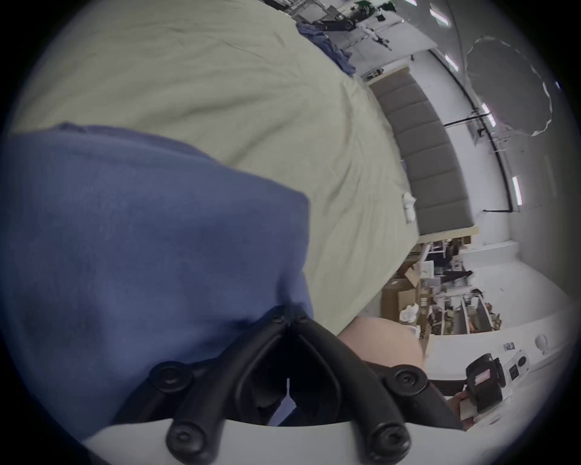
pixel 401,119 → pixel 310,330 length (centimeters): 125
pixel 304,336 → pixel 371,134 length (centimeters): 56
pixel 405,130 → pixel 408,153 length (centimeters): 16
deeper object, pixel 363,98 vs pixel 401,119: pixel 401,119
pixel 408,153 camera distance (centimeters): 80
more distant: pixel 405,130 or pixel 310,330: pixel 405,130
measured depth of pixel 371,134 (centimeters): 43
